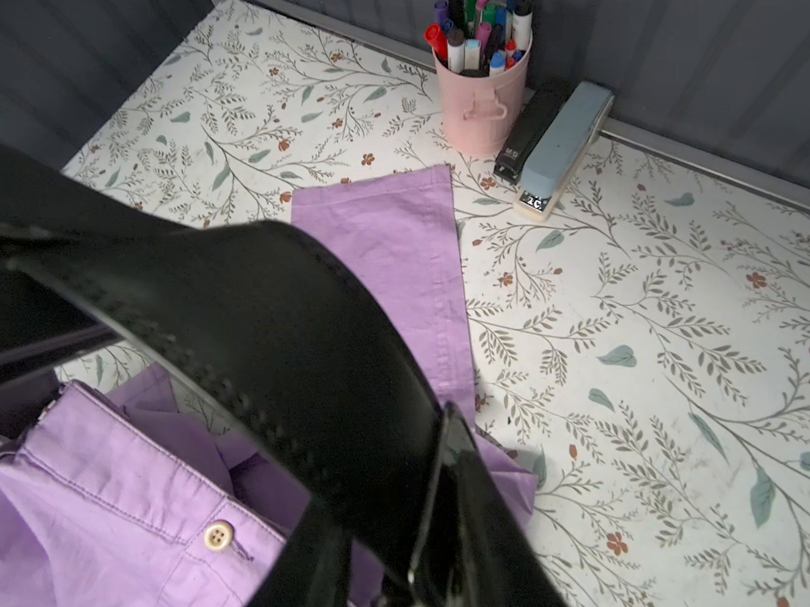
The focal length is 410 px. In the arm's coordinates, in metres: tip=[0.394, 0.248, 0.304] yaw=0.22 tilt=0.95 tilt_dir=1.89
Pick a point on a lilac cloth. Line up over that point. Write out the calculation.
Lilac cloth: pixel (73, 518)
Where the gripper would land: (412, 475)
Error right in the image ≈ -0.215 m
Error up in the image ≈ -0.024 m
Image right, in the arm's axes = (cos(yaw), sin(yaw)) = (cos(0.22), sin(0.22)) = (0.976, 0.218)
Image up, in the arm's axes = (-sin(yaw), cos(yaw)) = (-0.218, 0.976)
Move = error right × image right + error up × image up = -0.215 × (0.976, 0.218) + (-0.024) × (-0.218, 0.976) = (-0.205, -0.070) m
Goal = tip + move = (0.394, 0.248) + (-0.205, -0.070) = (0.189, 0.178) m
Distance to move = √((-0.205)² + (-0.070)²) = 0.217 m
Lined up to begin with (within 0.02 m)? 0.217 ≥ 0.02, so no
